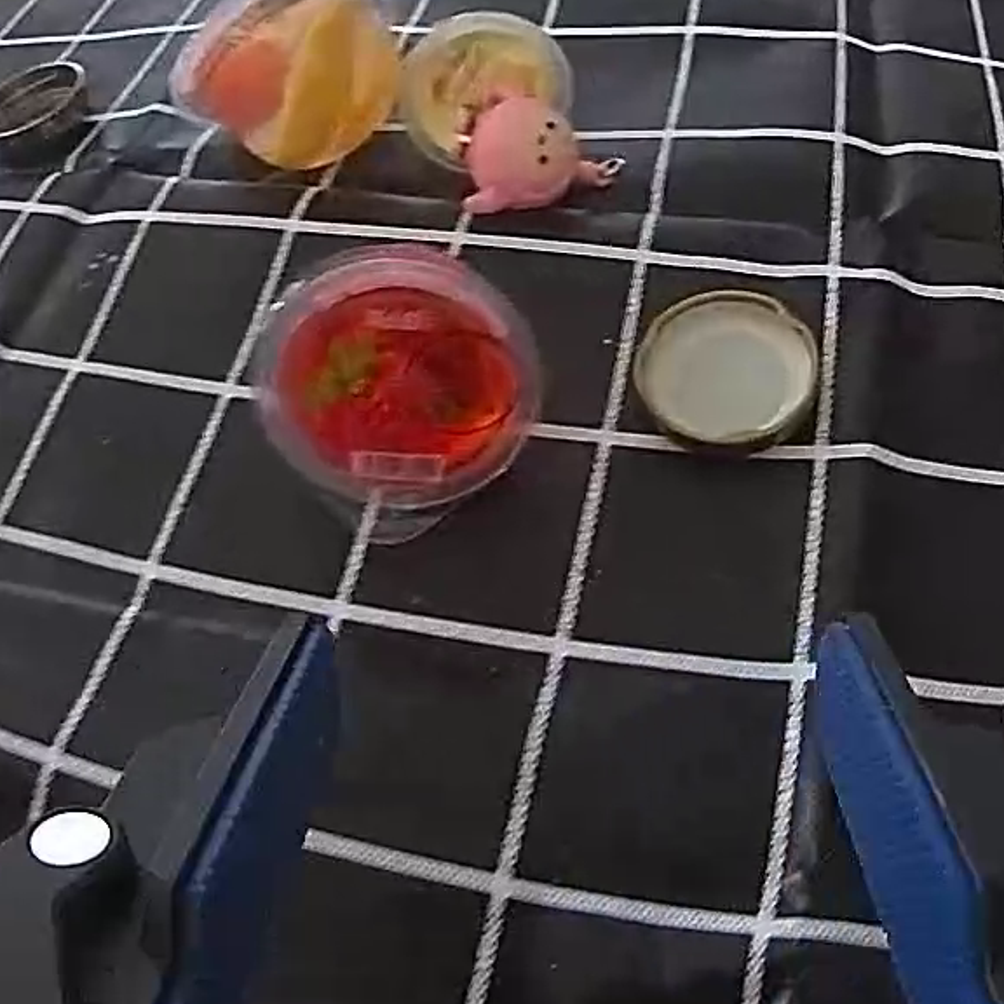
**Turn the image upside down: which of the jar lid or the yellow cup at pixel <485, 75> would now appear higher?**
the jar lid

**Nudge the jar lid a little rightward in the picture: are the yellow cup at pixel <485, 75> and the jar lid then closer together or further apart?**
further apart

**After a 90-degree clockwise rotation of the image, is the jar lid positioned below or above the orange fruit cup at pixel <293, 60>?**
below

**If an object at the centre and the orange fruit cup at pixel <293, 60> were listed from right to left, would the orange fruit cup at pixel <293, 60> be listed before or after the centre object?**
after

